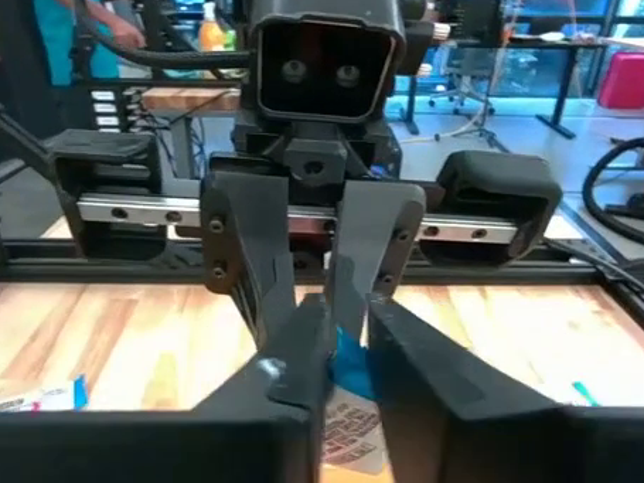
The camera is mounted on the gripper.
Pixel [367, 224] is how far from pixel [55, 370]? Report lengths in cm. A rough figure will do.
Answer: 39 centimetres
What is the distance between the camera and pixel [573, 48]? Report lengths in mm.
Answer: 3590 millimetres
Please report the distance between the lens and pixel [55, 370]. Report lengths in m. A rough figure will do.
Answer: 0.41 metres
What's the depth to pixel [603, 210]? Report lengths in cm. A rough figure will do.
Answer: 259 centimetres
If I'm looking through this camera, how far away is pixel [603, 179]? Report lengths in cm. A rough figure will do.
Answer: 296 centimetres
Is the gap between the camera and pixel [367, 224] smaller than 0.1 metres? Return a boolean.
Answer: False
